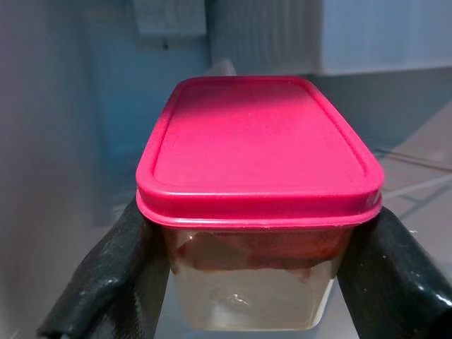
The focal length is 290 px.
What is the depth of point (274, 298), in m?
0.09
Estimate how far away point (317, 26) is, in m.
0.18
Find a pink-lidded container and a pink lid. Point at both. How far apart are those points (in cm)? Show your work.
Pink-lidded container: at (258, 181), depth ≈ 6.6 cm
Pink lid: at (253, 152), depth ≈ 8.1 cm
Difference in the image plane ≈ 0.8 cm
Depth difference = 8.1 - 6.6 = 1.5 cm
Total distance = √(difference in the image plane² + depth difference²) = √(0.8² + 1.5²) = 1.7 cm
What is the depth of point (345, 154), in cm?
7.8
